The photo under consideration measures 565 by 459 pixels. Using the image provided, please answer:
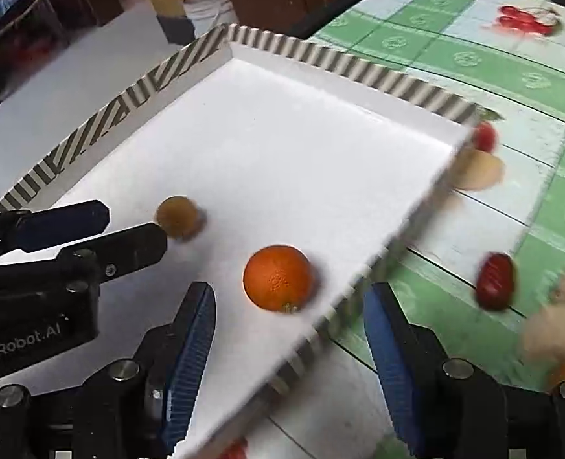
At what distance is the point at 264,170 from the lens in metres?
0.25

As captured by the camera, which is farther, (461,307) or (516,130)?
(516,130)

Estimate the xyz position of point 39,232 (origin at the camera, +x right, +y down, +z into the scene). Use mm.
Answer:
(-119, 4, 170)

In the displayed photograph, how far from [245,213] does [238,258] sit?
3.0cm

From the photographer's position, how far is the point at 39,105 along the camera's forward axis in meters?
2.37

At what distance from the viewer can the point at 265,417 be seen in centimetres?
16.5

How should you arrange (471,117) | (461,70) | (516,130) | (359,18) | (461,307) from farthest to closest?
(359,18), (461,70), (516,130), (471,117), (461,307)

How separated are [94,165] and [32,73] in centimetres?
365.7

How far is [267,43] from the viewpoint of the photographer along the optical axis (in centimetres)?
28.0

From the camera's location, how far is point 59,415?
0.217ft

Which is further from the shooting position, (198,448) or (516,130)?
(516,130)

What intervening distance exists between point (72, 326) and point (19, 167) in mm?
2346

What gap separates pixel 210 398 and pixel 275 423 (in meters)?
0.03

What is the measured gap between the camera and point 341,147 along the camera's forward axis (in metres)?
0.24

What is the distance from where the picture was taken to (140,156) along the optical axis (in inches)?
11.01

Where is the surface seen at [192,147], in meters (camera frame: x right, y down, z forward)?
(-0.063, -0.057, 0.272)

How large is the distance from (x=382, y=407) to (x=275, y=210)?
12.2 centimetres

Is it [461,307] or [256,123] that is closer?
[461,307]

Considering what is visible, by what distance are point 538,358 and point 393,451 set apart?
0.07 meters

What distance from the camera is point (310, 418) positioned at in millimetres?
161

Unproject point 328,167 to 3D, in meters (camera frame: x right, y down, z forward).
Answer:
(0.028, -0.037, 0.236)

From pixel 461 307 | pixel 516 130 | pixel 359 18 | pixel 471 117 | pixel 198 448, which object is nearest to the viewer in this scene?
pixel 198 448

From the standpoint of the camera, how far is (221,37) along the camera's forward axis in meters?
0.30
